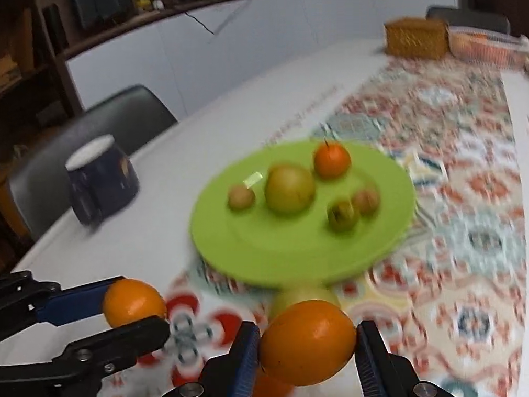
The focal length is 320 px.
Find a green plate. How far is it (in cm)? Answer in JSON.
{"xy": [257, 247], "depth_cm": 28.6}
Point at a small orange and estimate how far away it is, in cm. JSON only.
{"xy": [129, 301], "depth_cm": 13.2}
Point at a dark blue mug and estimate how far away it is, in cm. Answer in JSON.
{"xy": [100, 171], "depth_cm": 33.2}
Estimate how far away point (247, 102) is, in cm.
59.4
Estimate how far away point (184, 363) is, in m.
0.22
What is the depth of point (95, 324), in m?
0.25
